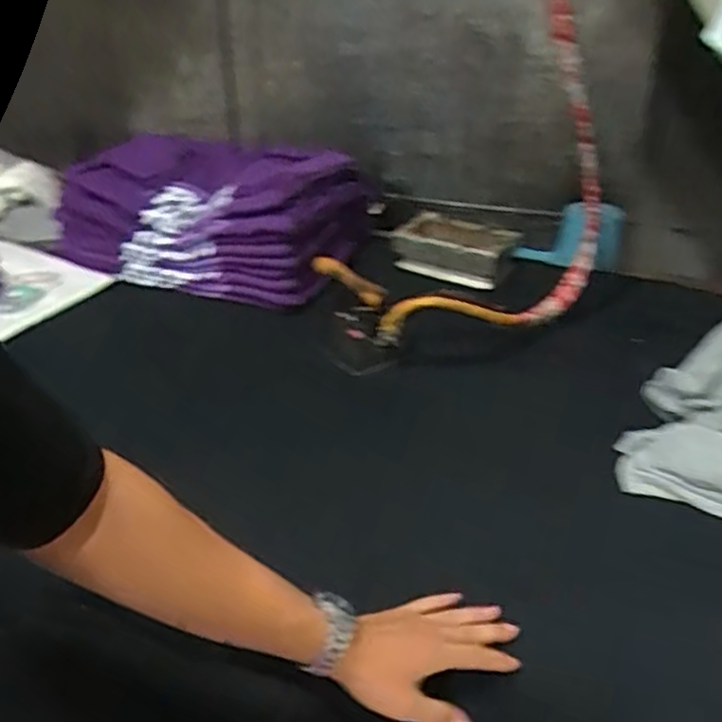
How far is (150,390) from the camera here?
1255 mm

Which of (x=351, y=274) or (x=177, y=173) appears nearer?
(x=351, y=274)

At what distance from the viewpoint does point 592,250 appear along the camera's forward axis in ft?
3.747

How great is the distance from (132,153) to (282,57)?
43.5cm

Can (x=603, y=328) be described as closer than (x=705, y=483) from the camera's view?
No

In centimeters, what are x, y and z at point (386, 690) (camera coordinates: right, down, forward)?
(2.1, 27.5, 58.4)

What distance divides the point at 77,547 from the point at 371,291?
2.162 feet

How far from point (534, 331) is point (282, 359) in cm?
41.5

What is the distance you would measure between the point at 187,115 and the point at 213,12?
0.315m

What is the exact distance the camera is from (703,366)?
0.914 m

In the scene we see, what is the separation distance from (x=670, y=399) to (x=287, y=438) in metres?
0.601

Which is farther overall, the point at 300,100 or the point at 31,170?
the point at 300,100

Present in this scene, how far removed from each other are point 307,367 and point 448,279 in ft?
1.110

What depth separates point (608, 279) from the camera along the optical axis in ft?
4.143

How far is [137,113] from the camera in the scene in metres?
1.969

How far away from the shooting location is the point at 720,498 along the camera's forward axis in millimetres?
807

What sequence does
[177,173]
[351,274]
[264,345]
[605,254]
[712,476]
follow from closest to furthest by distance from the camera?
[712,476] → [351,274] → [264,345] → [177,173] → [605,254]

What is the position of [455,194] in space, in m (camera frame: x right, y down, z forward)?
(0.234, -0.412, 1.735)

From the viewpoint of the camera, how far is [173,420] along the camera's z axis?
4.084 ft

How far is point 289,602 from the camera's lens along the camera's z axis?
0.555 m

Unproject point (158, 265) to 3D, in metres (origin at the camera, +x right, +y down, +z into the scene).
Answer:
(-0.365, -0.172, 1.264)

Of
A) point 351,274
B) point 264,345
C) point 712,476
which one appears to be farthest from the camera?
point 264,345

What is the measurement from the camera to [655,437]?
88.2 centimetres
